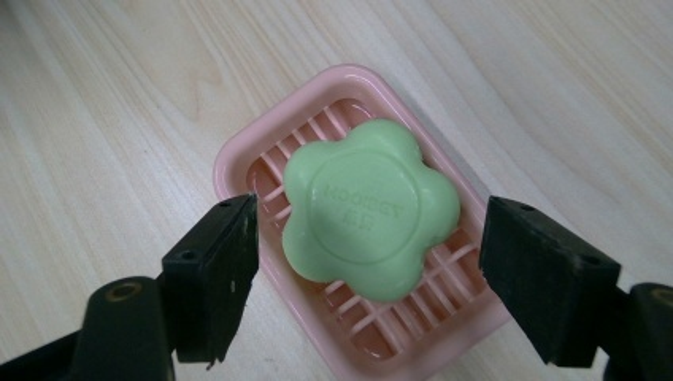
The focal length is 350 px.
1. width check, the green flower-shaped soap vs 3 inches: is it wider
No.
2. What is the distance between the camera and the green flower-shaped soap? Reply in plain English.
The distance from the camera to the green flower-shaped soap is 4.6 inches.
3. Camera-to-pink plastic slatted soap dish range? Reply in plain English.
The pink plastic slatted soap dish sits 5.6 inches from the camera.
